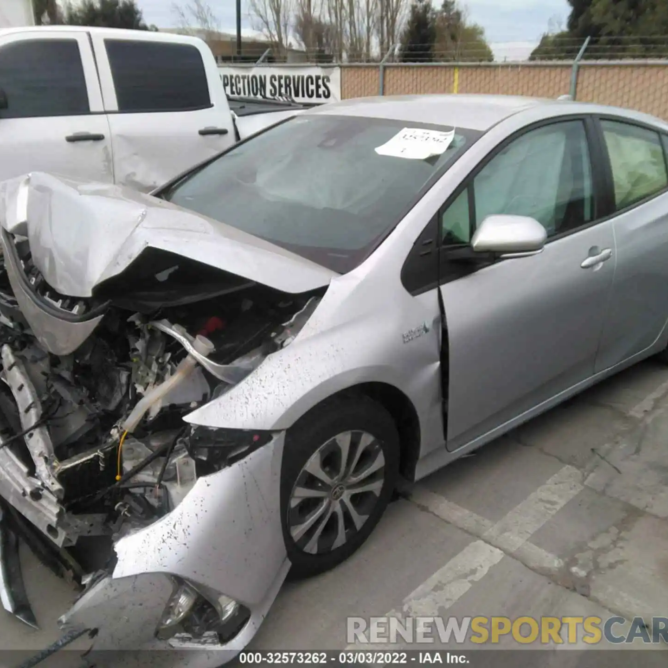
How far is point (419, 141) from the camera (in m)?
2.98
